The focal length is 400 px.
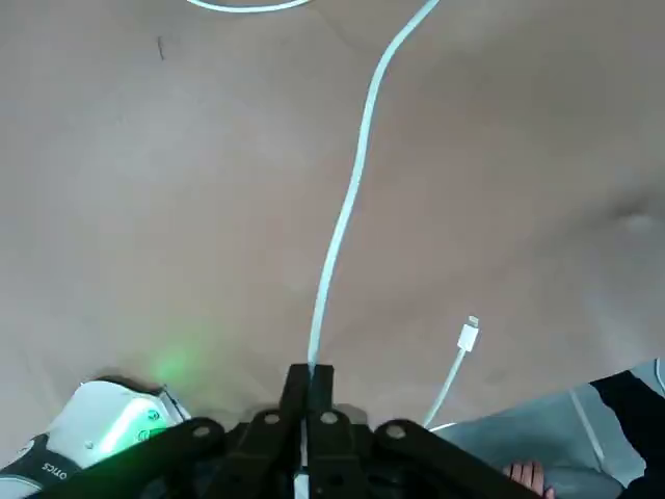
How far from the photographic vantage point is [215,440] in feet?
0.34

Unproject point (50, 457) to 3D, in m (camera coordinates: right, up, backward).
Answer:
(-0.324, -0.231, -0.456)

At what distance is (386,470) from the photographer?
3.95 inches

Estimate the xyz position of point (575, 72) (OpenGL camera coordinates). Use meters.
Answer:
(0.193, 0.147, -0.321)

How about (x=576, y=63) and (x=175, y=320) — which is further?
(x=175, y=320)

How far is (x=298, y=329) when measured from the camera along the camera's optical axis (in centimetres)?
47.0

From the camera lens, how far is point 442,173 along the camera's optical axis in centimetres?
37.1

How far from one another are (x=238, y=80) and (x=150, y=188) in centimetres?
15.7

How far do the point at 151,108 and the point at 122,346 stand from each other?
0.32 metres

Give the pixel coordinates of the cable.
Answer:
[349,199]

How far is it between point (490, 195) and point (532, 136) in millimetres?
60

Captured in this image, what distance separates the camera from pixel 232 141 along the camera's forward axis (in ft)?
1.32

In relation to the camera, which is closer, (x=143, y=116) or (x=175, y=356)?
(x=143, y=116)

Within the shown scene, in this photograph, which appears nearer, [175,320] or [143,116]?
[143,116]

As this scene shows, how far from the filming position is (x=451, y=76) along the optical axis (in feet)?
1.12

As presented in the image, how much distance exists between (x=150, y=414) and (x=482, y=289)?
1.509ft

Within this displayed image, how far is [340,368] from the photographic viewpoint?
478 mm

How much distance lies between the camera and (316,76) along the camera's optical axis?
362 millimetres
